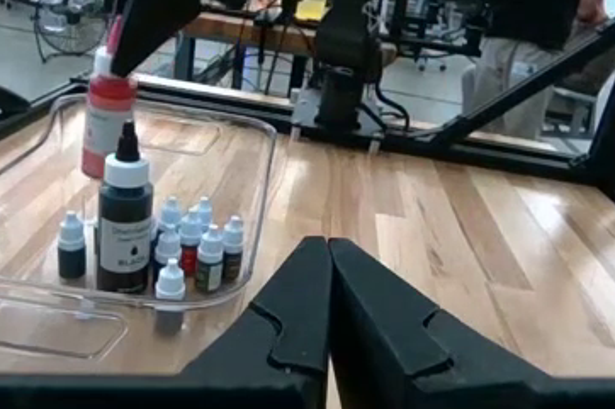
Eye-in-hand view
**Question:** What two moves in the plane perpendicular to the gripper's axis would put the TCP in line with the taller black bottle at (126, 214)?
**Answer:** left: 11.6 centimetres and down: 9.5 centimetres

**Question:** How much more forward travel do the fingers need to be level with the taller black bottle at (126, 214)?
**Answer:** approx. 23.6 centimetres

